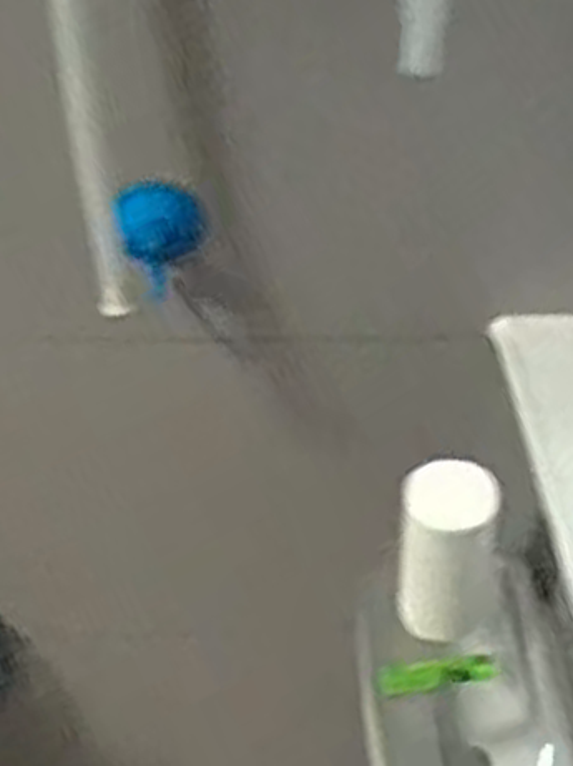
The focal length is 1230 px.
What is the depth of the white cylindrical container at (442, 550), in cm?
87.2
